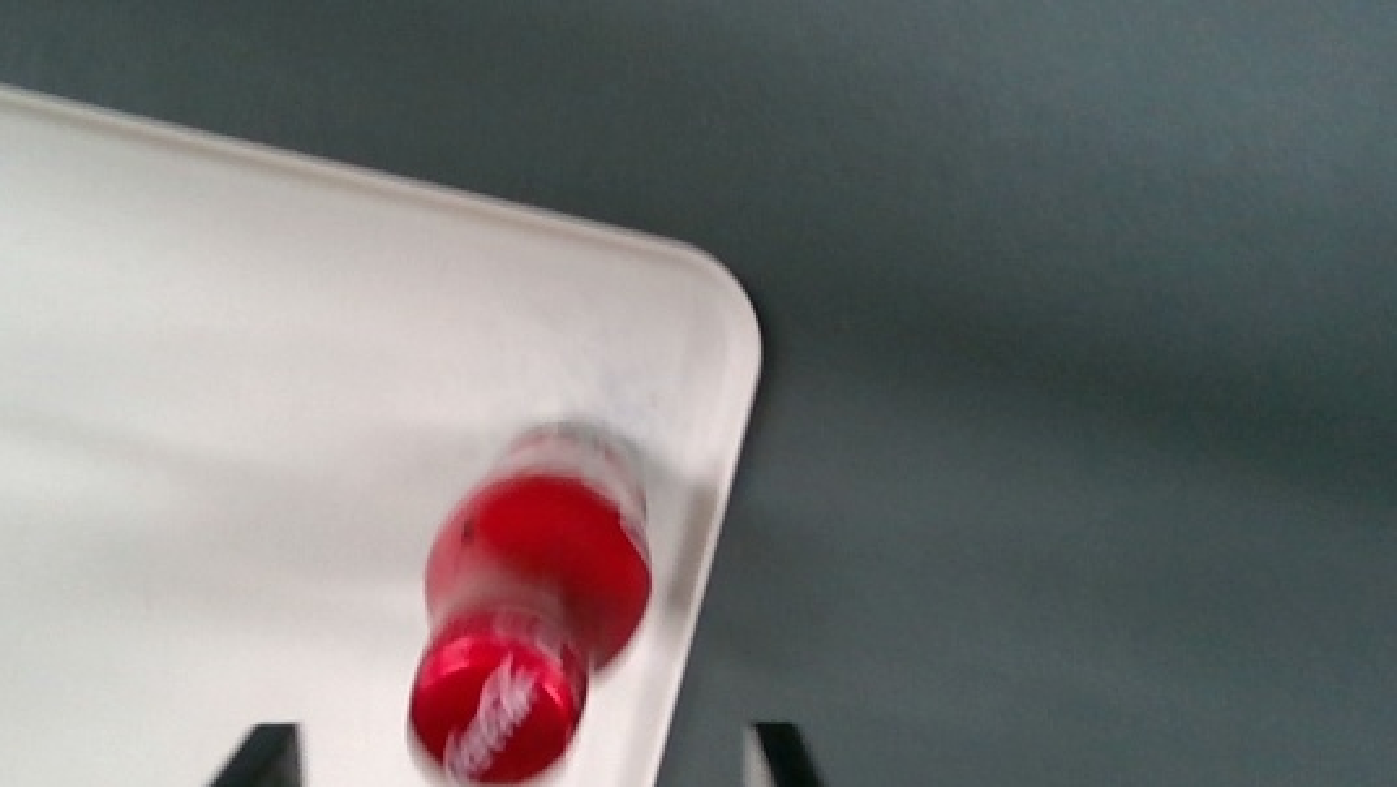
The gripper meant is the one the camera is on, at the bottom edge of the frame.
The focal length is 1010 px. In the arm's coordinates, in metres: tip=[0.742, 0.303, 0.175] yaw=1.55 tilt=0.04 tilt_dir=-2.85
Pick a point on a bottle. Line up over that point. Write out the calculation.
Bottle: pixel (522, 598)
Spot straight below the gripper: (517, 733)
Gap right in the image: about 0.000 m
Gap up in the image: about 0.017 m
Image right, in the arm's axes = (cos(yaw), sin(yaw)) = (cos(1.55), sin(1.55)) = (0.021, 1.000)
Image up, in the arm's axes = (-sin(yaw), cos(yaw)) = (-1.000, 0.021)
Move = gap right * image right + gap up * image up = 0.000 * (0.021, 1.000) + 0.017 * (-1.000, 0.021) = (-0.017, 0.000) m
New position = tip + move = (0.742, 0.303) + (-0.017, 0.000) = (0.725, 0.303) m
Length of the move = sqrt((-0.017)^2 + 0.000^2) = 0.017 m
Lined up before moving (within 0.02 m)? 0.017 < 0.02, so yes
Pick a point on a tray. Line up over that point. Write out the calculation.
Tray: pixel (121, 392)
Spot straight below the gripper: (517, 733)
Gap right in the image: about -0.144 m
Gap up in the image: about 0.048 m
Image right, in the arm's axes = (cos(yaw), sin(yaw)) = (cos(1.55), sin(1.55)) = (0.021, 1.000)
Image up, in the arm's axes = (-sin(yaw), cos(yaw)) = (-1.000, 0.021)
Move = gap right * image right + gap up * image up = -0.144 * (0.021, 1.000) + 0.048 * (-1.000, 0.021) = (-0.051, -0.143) m
New position = tip + move = (0.742, 0.303) + (-0.051, -0.143) = (0.691, 0.160) m
Length of the move = sqrt((-0.051)^2 + (-0.143)^2) = 0.152 m
Lined up before moving (within 0.02 m)? 0.152 >= 0.02, so no
